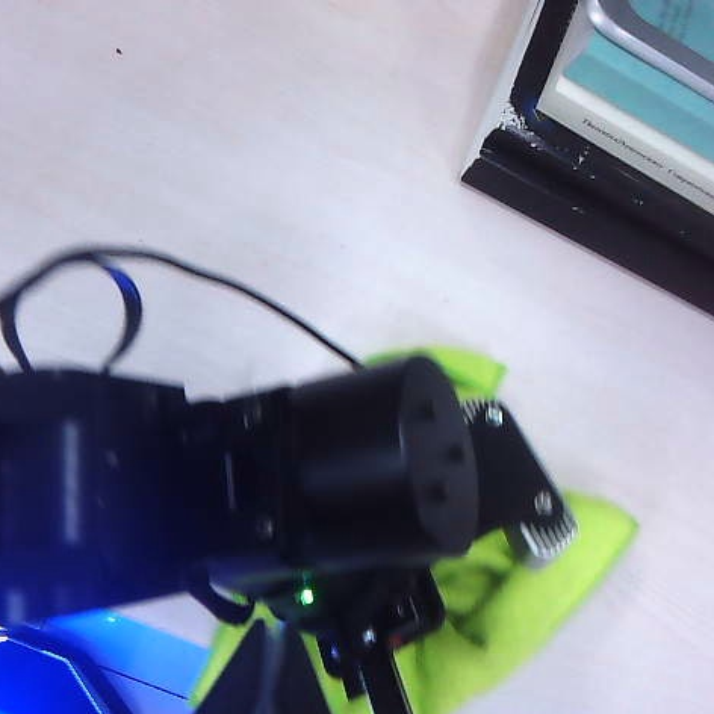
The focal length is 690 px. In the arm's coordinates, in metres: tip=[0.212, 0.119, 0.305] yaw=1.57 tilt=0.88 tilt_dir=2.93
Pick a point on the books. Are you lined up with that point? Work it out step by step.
Books: pixel (692, 123)
Where the gripper would land if it went straight down: (187, 588)
Error right in the picture ≈ 0.264 m
Error up in the picture ≈ 0.266 m
Picture right, in the arm's axes = (cos(yaw), sin(yaw)) = (cos(1.57), sin(1.57)) = (0.001, 1.000)
Picture up, in the arm's axes = (-sin(yaw), cos(yaw)) = (-1.000, 0.001)
Move = error right × picture right + error up × picture up = 0.264 × (0.001, 1.000) + 0.266 × (-1.000, 0.001) = (-0.266, 0.264) m
Target = tip + move = (0.212, 0.119) + (-0.266, 0.264) = (-0.054, 0.383) m
Length of the move = √((-0.266)² + 0.264²) = 0.375 m
Lined up (within 0.02 m)? 0.375 ≥ 0.02, so no
